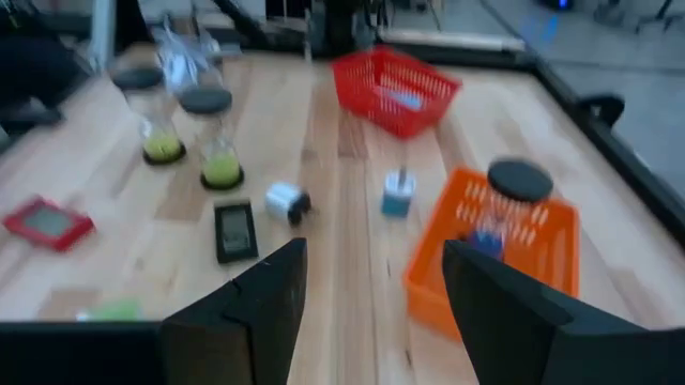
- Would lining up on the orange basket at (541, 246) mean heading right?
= Yes
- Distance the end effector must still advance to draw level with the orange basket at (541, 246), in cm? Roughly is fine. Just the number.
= 19
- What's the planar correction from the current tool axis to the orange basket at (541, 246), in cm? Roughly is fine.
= right: 18, down: 10
